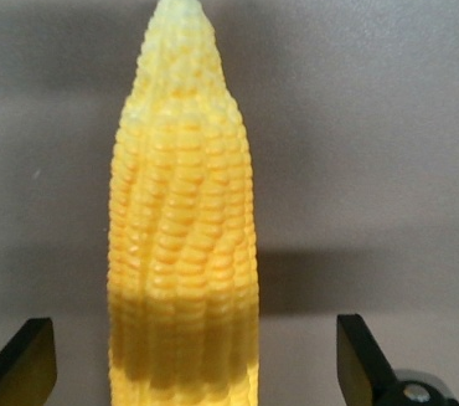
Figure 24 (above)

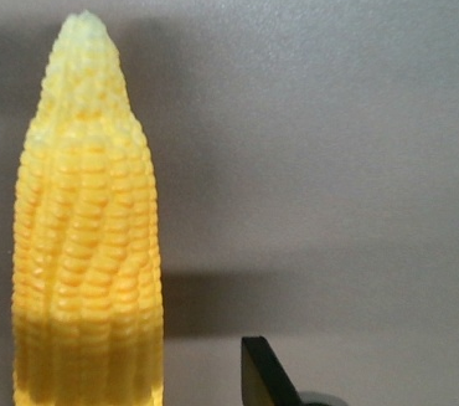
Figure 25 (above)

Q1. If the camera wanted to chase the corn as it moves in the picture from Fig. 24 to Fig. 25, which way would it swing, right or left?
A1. left

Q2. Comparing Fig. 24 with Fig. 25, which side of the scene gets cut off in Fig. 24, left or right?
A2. right

